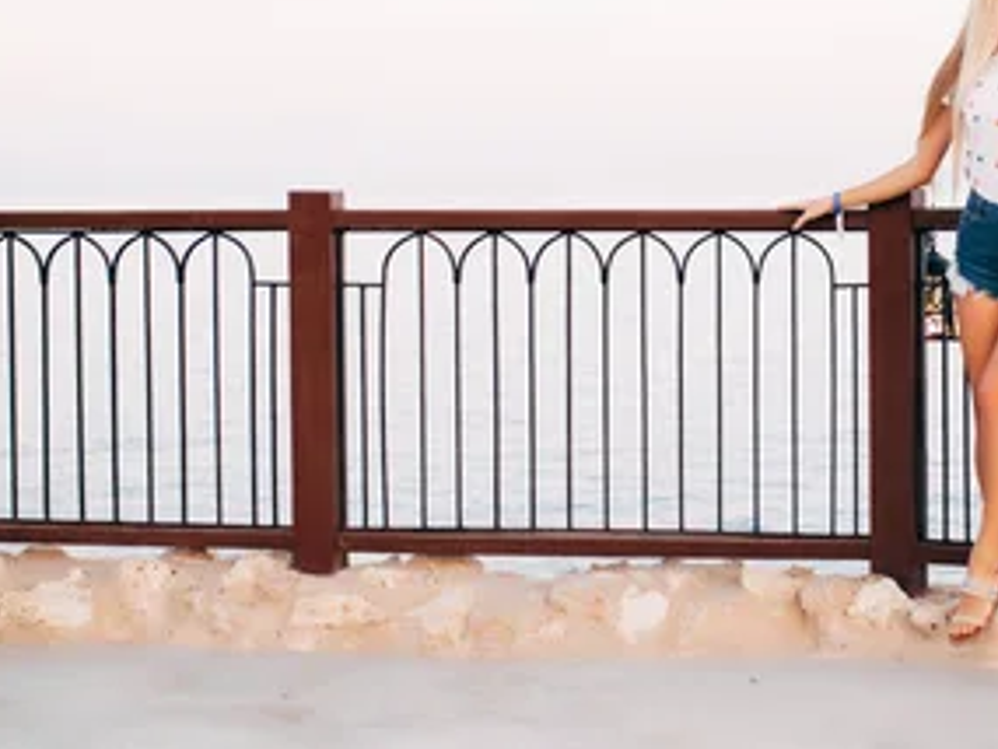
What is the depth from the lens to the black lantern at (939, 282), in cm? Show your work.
Edges: (931, 235), (938, 341)
True size parallel to the image plane: about 31.6 cm
Size in pixels = sqrt((938 - 931)^2 + (341 - 235)^2) = 106 px
Focal length: about 1900 px
Distance = focal length * true size / size in pixels = 1900 * 31.6 / 106 = 566.4 cm
